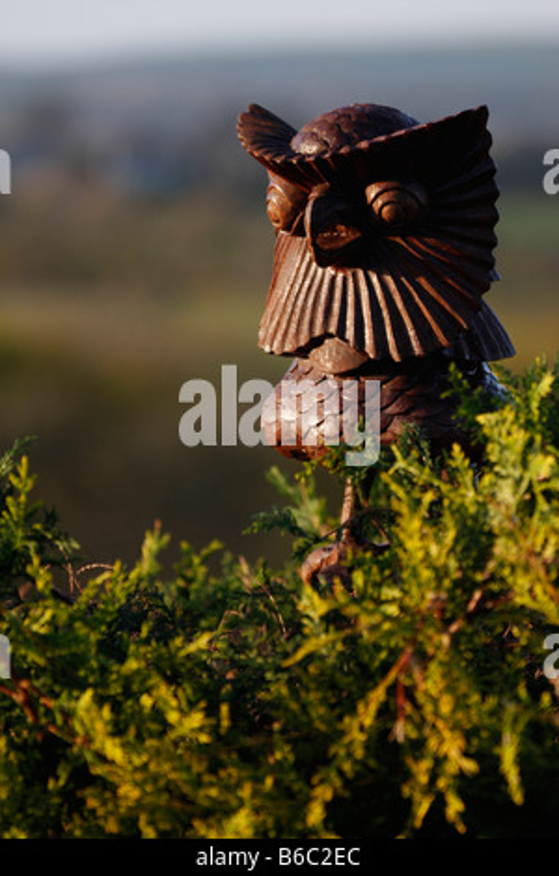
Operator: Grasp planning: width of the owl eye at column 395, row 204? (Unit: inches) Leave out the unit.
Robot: 1.8
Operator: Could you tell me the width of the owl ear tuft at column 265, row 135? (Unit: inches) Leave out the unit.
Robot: 1.6
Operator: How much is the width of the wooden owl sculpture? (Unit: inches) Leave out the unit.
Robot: 7.1
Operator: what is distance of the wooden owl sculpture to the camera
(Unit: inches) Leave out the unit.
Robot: 47.5
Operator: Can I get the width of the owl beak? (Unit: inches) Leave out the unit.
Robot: 1.7
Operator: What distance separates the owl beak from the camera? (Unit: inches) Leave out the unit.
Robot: 46.8
